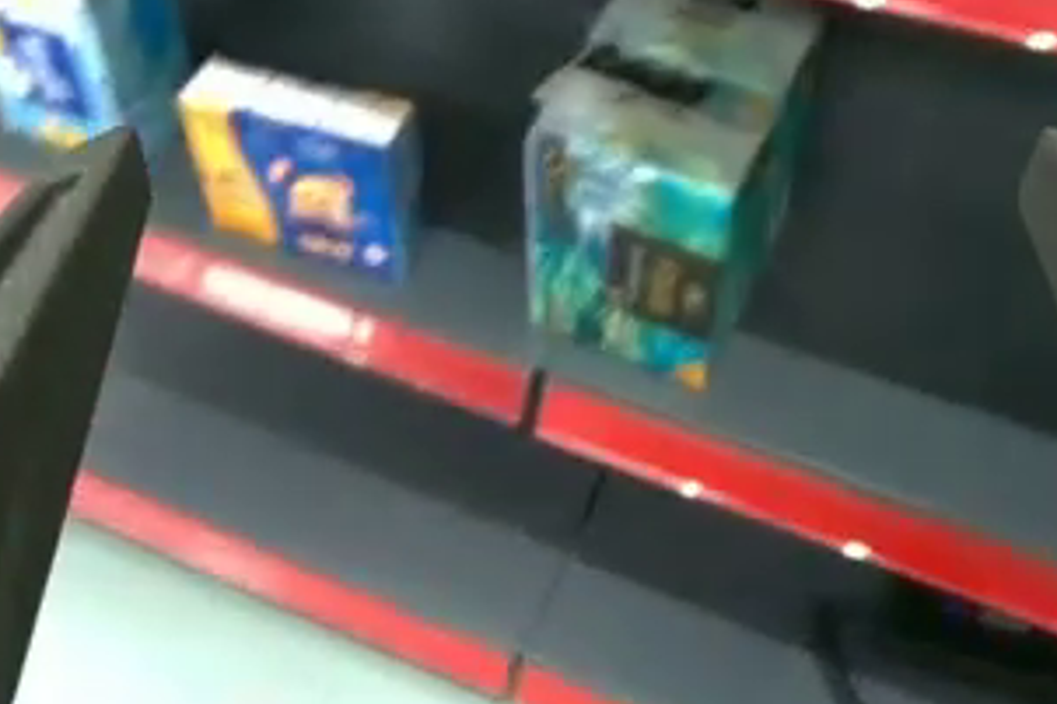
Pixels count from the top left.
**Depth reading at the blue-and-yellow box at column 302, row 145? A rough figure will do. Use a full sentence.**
The blue-and-yellow box at column 302, row 145 sits 74 cm from the camera.

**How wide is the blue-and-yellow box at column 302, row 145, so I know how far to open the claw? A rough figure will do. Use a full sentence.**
The estimated width of the blue-and-yellow box at column 302, row 145 is 16 cm.

